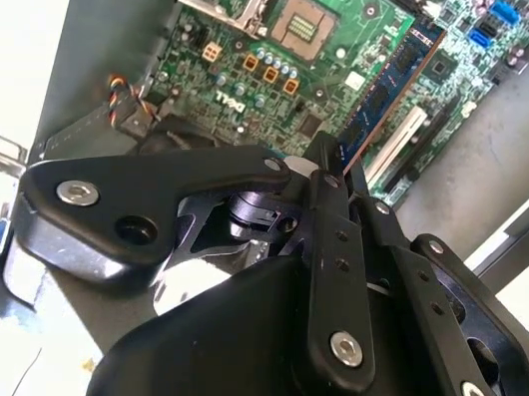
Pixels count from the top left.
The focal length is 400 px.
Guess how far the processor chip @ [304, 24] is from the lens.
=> Approximately 30.5 cm.
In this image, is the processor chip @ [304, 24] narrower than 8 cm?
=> Yes.
